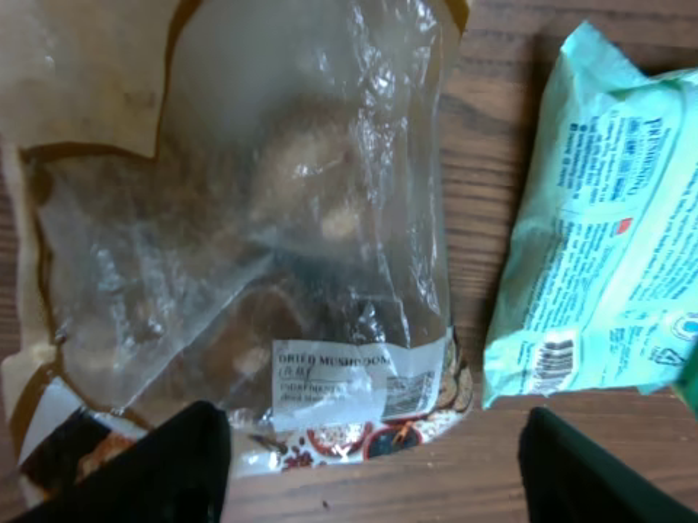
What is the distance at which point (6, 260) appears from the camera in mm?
145

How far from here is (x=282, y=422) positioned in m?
0.14

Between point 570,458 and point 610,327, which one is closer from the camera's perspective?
point 570,458

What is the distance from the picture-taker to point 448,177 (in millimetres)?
143

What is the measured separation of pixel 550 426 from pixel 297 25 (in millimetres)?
104

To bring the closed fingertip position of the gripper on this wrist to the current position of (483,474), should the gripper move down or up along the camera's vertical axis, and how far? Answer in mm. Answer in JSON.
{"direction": "down", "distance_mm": 64}

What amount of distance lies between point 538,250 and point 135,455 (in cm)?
11.2

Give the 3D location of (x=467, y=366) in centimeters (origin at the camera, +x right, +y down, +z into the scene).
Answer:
(4.5, 4.0, 17.9)

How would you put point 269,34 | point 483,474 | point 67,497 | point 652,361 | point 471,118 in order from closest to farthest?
1. point 67,497
2. point 269,34
3. point 471,118
4. point 652,361
5. point 483,474

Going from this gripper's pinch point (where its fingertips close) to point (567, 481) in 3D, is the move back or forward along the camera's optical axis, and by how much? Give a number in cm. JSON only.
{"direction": "back", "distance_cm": 2.2}

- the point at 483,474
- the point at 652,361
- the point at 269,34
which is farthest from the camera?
the point at 483,474

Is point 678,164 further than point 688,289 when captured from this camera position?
No

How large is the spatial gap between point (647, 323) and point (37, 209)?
191mm

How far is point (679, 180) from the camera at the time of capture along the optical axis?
0.12 metres

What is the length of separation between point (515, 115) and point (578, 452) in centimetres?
9.8

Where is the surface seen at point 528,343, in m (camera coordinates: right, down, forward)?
(0.058, 0.027, 0.151)

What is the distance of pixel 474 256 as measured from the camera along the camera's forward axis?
0.16 metres

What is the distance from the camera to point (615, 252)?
13.0 centimetres

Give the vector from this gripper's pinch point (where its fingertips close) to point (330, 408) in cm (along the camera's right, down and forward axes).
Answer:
(-0.9, 0.8, 4.1)

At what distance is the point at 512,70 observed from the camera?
0.13m

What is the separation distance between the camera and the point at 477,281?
162 mm

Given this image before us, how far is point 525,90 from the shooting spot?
13.2cm

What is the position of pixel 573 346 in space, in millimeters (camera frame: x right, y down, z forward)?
(75, 28, 153)

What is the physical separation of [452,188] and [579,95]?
4.5 cm

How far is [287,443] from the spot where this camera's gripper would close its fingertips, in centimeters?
5.6

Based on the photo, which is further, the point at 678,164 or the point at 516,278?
the point at 516,278

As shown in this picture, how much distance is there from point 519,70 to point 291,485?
0.18m
